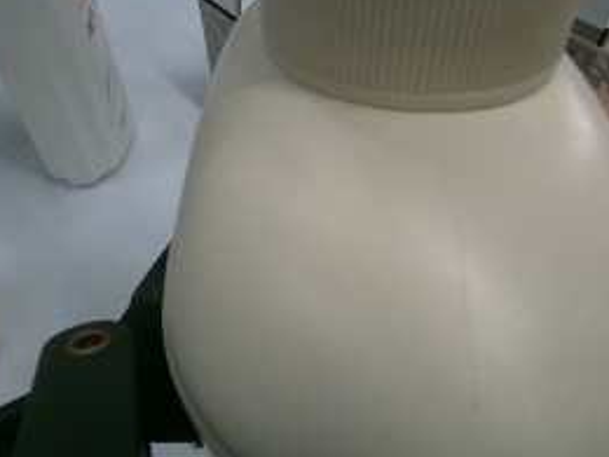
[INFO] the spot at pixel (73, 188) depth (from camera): 32 cm.
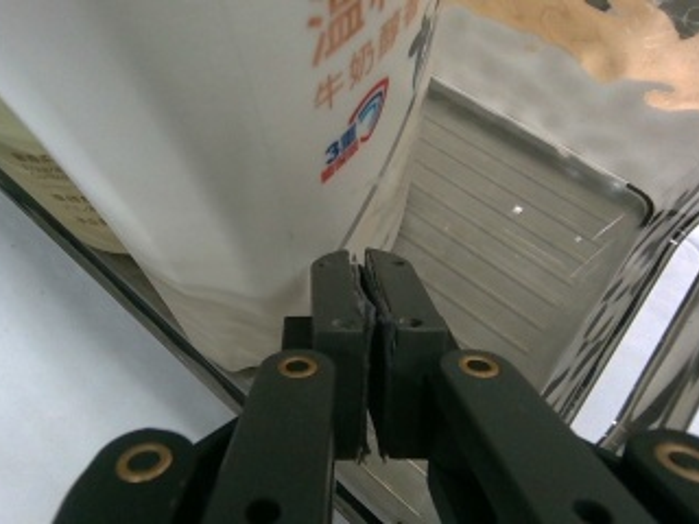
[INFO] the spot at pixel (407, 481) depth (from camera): 14 cm.
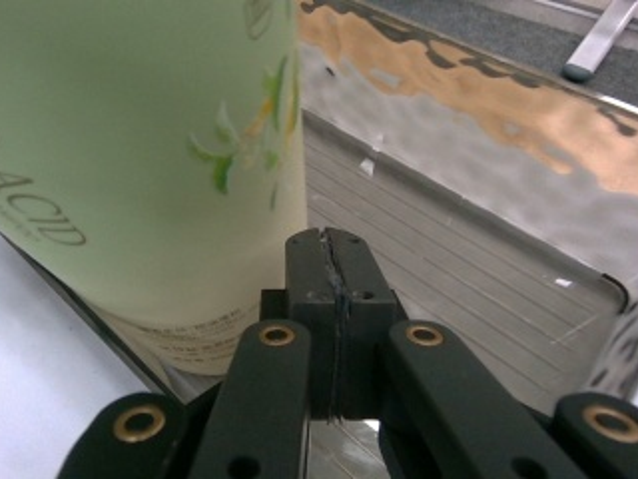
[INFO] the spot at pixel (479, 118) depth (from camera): 18 cm.
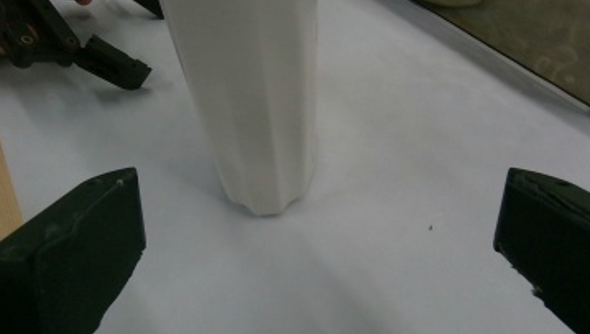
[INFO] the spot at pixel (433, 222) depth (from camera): 18 cm.
